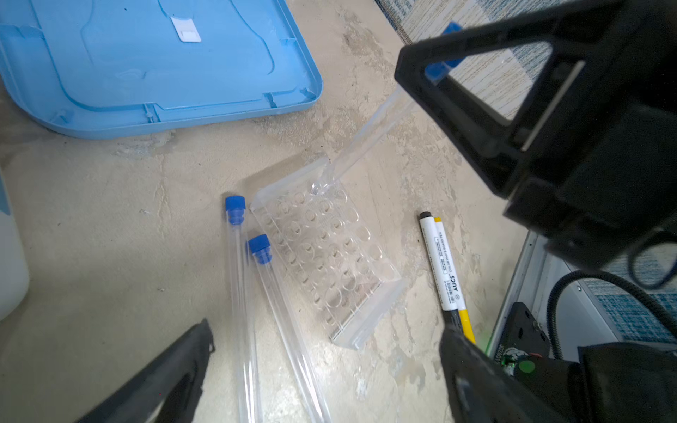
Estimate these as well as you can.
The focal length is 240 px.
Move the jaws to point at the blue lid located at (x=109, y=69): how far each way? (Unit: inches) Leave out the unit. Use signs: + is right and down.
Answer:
-6.6, -3.7
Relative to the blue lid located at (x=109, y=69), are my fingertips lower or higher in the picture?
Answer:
lower
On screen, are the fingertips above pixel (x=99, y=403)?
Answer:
yes
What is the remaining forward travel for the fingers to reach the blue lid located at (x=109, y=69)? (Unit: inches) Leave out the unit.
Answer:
6.0
